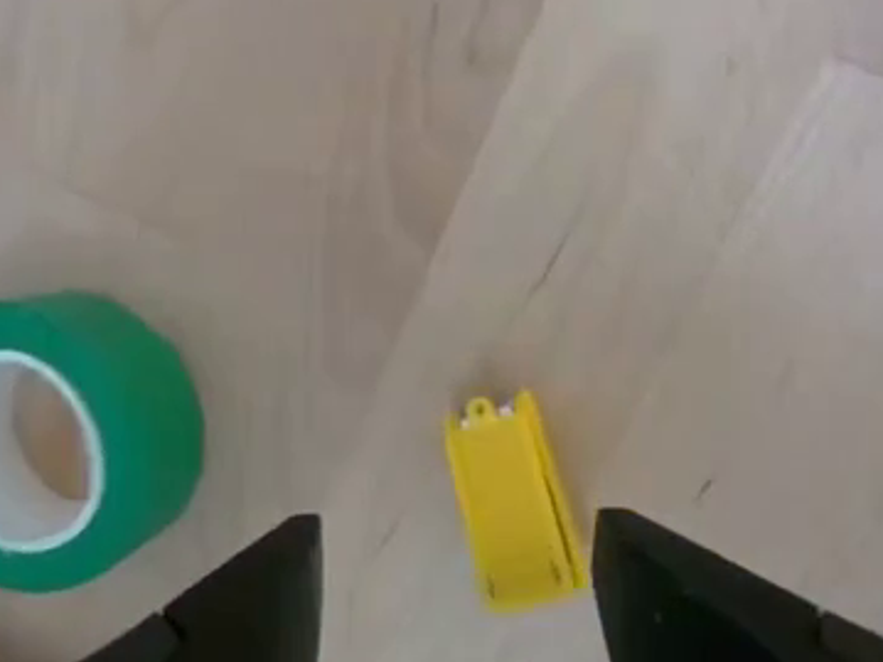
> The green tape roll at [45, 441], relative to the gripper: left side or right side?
left
